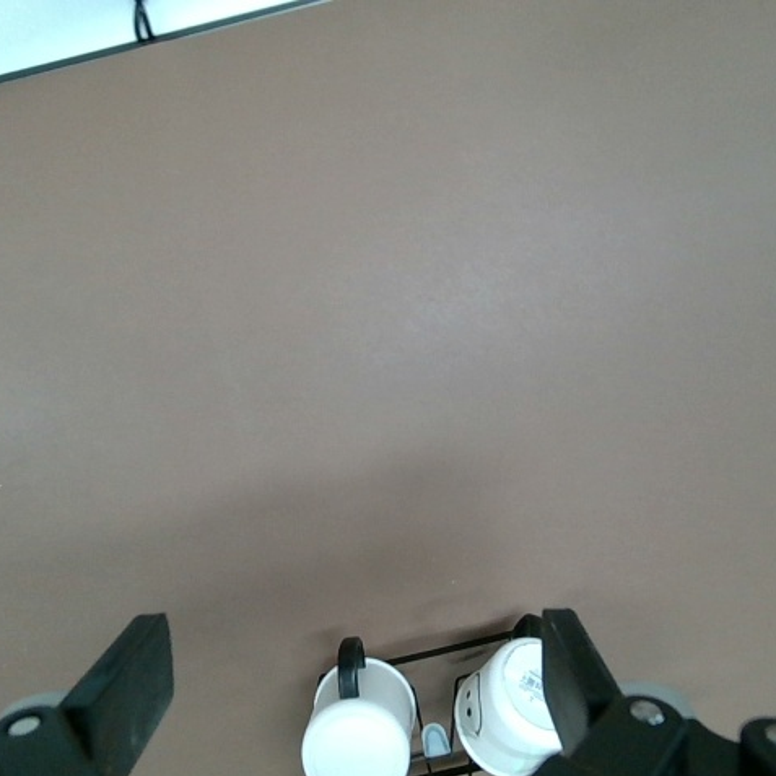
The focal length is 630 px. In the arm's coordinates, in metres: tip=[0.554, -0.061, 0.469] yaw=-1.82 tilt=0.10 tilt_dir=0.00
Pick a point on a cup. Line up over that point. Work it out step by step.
Cup: pixel (365, 711)
Going straight down, the gripper lands at: (396, 442)
Gap right in the image ≈ -0.025 m
Gap up in the image ≈ -0.207 m
Image right, in the arm's axes = (cos(yaw), sin(yaw)) = (cos(-1.82), sin(-1.82)) = (-0.247, -0.969)
Image up, in the arm's axes = (-sin(yaw), cos(yaw)) = (0.969, -0.247)
Move = gap right * image right + gap up * image up = -0.025 * (-0.247, -0.969) + (-0.207) * (0.969, -0.247) = (-0.194, 0.075) m
New position = tip + move = (0.554, -0.061) + (-0.194, 0.075) = (0.360, 0.014) m
Length of the move = sqrt((-0.194)^2 + 0.075^2) = 0.208 m
Lined up before the move (within 0.02 m)? 0.208 >= 0.02, so no
